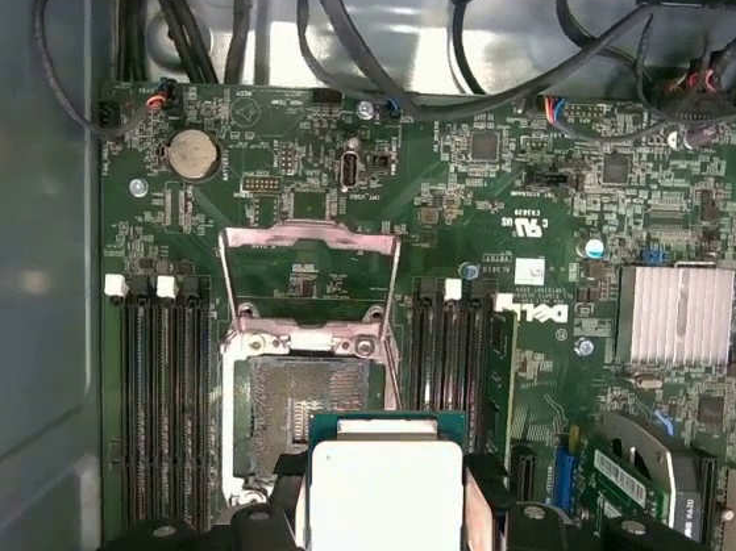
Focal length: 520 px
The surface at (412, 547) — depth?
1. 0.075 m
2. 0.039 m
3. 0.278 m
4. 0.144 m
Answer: 4. 0.144 m
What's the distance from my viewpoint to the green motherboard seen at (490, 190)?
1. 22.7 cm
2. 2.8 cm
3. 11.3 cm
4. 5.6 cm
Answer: 1. 22.7 cm
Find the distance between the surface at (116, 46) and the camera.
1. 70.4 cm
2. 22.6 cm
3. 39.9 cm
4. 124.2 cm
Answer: 2. 22.6 cm
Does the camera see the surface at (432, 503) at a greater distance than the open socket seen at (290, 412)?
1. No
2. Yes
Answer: 1. No
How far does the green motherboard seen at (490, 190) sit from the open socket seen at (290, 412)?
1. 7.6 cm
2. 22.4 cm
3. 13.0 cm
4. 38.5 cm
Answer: 3. 13.0 cm
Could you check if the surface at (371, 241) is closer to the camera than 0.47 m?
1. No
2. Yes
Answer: 2. Yes
